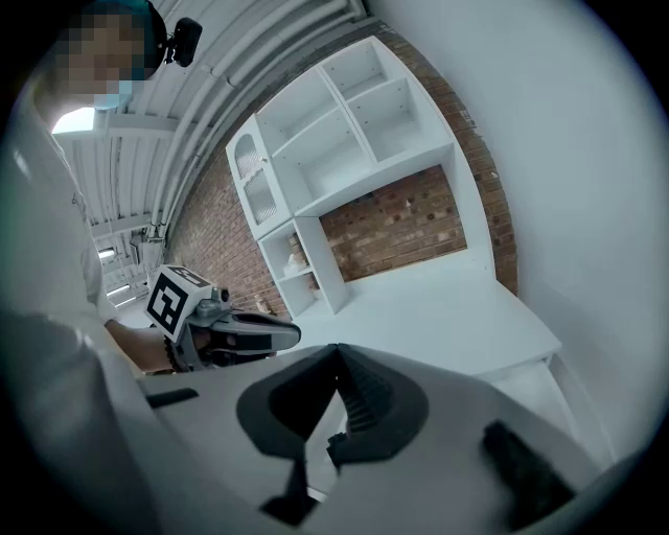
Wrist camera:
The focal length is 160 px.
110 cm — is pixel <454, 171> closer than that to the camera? yes
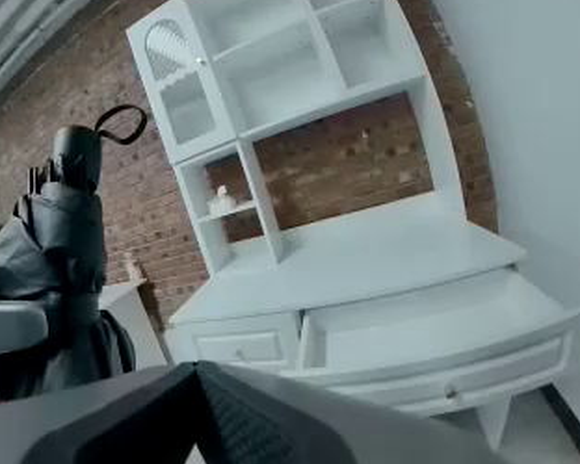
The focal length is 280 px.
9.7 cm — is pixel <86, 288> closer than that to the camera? no
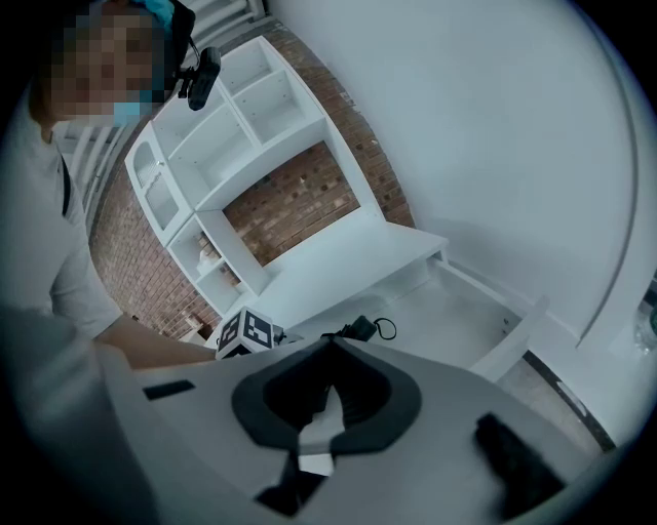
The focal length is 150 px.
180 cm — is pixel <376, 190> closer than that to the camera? yes
